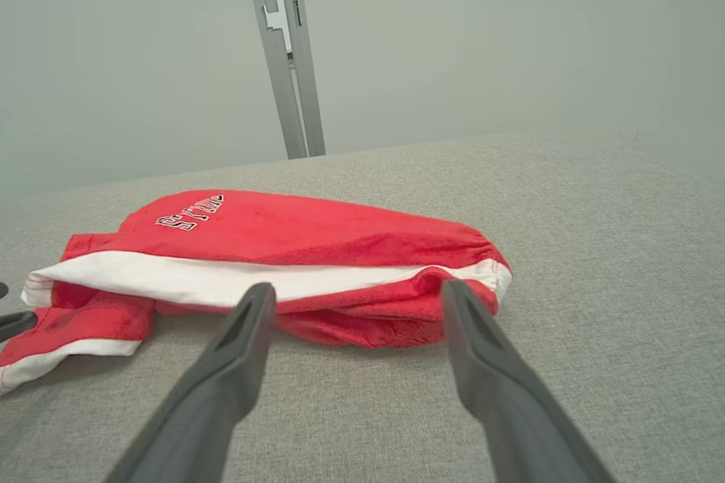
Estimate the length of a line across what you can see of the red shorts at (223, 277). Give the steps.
Real size ≈ 28.7 cm
Endpoints: (23, 302), (495, 245)
Apparent size = √((495 − 23)² + (302 − 245)²) = 475 px
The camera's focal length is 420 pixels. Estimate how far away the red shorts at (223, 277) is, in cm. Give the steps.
Distance = focal length × real size ÷ apparent size = 420 × 28.7 ÷ 475 = 25.4 cm
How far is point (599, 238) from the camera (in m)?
0.305
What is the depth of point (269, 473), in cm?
20.3
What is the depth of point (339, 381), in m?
0.233
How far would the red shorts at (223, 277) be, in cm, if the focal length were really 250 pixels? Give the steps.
Distance = focal length × real size ÷ apparent size = 250 × 28.7 ÷ 475 = 15.1 cm
